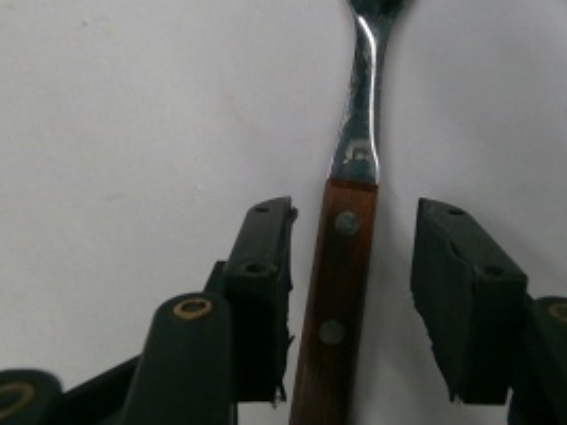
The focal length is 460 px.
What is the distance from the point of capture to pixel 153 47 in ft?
0.411

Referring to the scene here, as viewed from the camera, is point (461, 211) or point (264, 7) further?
point (264, 7)

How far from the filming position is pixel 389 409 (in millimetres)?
120

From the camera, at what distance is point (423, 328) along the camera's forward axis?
0.387ft

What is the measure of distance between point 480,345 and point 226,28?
0.322ft

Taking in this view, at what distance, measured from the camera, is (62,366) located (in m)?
0.132

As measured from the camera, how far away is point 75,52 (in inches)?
5.06

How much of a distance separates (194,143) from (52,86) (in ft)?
0.144

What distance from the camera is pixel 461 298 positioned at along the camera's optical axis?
72 millimetres

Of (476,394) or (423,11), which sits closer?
(476,394)

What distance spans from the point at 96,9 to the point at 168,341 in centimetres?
10.4

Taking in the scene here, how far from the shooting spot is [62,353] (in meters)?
0.132

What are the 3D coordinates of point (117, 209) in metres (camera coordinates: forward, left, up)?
(0.128, 0.045, 0.001)

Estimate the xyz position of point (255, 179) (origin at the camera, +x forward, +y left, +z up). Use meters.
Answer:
(0.122, 0.007, 0.009)

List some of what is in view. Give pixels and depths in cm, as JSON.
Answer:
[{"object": "riveted wooden handle", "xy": [332, 317], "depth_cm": 9.5}]

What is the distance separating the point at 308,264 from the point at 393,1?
2.77 inches

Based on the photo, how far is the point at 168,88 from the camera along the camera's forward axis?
0.125 m

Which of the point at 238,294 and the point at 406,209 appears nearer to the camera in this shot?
the point at 238,294
